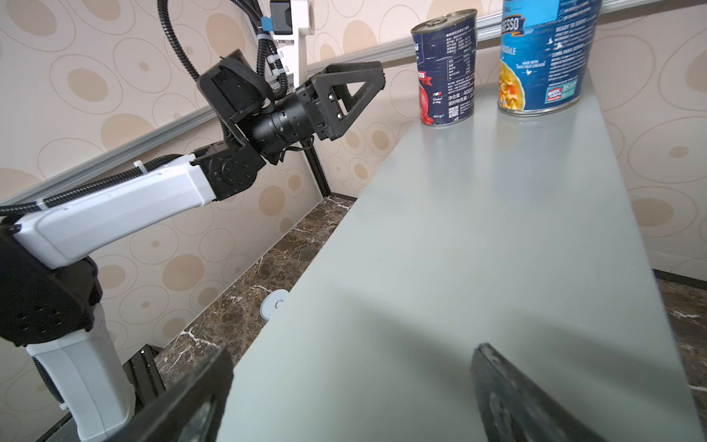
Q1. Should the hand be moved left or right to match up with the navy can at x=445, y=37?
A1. right

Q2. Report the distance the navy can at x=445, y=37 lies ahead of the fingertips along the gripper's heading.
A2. 26.7 centimeters

